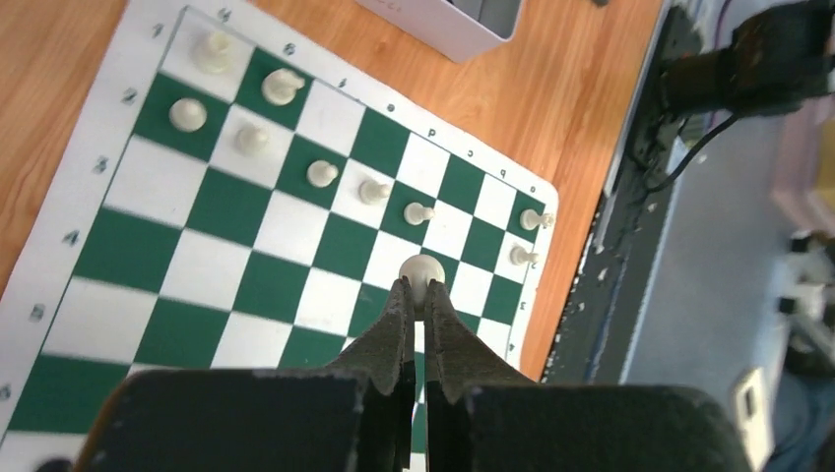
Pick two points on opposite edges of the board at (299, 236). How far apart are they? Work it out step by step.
Actual size ~ 35.1 cm
Edge pixels: (30, 236), (550, 236)
Size in pixels = 550 - 30 = 520 px
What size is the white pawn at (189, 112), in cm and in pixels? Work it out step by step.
Actual size ~ 1.8 cm
Edge pixels: (175, 127), (200, 102)
Size in pixels = sqrt((200 - 175)**2 + (127 - 102)**2) = 35 px
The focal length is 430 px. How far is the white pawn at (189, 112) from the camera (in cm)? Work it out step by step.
Distance = focal length * actual size / size in pixels = 430 * 1.8 / 35 = 22.1 cm
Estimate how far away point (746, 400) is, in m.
0.653
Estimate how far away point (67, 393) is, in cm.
20.3
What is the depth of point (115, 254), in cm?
21.1
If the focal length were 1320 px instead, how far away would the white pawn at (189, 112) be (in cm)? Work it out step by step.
Distance = focal length * actual size / size in pixels = 1320 * 1.8 / 35 = 67.9 cm
